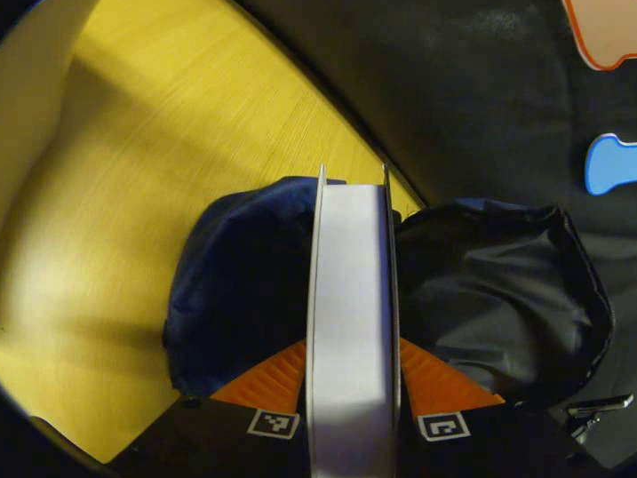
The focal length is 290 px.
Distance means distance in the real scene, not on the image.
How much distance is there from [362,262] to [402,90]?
0.263 m

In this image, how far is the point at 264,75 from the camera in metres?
0.248

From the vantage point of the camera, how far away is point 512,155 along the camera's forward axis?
11.70 inches

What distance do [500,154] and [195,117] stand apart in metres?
0.362

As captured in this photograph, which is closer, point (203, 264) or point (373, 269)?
point (373, 269)

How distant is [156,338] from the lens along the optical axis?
177 millimetres

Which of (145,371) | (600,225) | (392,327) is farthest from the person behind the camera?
(600,225)

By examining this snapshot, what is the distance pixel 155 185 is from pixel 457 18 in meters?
0.297

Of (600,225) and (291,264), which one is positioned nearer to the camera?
(291,264)

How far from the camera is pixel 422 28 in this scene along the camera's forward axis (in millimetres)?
180

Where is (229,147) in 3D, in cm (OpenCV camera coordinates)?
(-8.1, -8.9, 23.2)

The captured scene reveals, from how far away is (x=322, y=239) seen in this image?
13.5 cm

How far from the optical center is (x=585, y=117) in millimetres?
178

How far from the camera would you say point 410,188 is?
1.544ft

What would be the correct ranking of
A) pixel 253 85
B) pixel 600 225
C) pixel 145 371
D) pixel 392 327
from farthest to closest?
pixel 600 225 → pixel 253 85 → pixel 145 371 → pixel 392 327

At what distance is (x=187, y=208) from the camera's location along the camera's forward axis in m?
0.206

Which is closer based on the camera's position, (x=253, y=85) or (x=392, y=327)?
(x=392, y=327)

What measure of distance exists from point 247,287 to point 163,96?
186 millimetres

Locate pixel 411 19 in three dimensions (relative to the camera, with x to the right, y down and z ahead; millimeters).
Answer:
(75, -226, 173)

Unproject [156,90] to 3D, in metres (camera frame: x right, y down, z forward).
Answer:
(-0.139, -0.133, 0.175)

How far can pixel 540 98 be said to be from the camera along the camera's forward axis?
7.56 inches

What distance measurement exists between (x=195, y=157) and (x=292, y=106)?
134 millimetres

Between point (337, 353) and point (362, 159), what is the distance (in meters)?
0.330
